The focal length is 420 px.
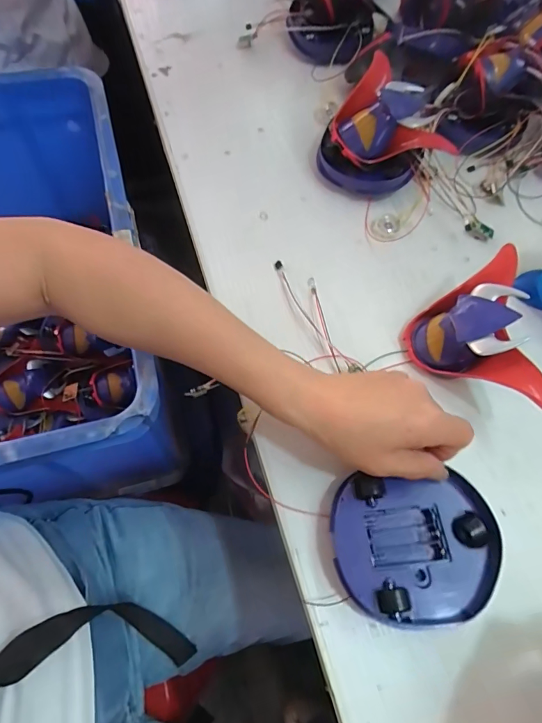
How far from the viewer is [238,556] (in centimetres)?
47.0

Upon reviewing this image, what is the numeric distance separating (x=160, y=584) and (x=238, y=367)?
27.5 centimetres

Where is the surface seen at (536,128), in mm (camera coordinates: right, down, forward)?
(294, -258, 461)

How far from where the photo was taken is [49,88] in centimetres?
49.8

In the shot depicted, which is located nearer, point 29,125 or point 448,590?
point 448,590

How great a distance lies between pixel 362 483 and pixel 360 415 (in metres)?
0.07

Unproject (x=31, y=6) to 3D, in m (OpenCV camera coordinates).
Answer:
(-0.351, -0.521, 0.605)

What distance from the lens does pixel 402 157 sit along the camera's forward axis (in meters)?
0.41

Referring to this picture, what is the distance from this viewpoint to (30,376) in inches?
22.99

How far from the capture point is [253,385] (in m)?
0.27

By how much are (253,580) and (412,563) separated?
0.24 meters

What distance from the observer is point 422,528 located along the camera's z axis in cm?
29.9

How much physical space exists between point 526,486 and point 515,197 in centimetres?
30.3

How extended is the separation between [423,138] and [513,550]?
0.38m

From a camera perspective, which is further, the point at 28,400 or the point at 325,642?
the point at 28,400

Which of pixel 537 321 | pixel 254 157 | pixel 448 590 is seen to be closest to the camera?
pixel 448 590

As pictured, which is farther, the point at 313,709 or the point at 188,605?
the point at 313,709

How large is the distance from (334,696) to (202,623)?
205mm

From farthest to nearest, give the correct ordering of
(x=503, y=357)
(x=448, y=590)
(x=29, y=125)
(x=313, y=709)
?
(x=313, y=709), (x=29, y=125), (x=503, y=357), (x=448, y=590)

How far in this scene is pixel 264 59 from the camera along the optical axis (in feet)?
1.69

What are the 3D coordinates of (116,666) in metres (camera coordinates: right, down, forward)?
(-0.128, 0.253, 0.348)

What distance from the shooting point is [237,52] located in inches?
20.97

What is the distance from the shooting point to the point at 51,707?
0.907 feet
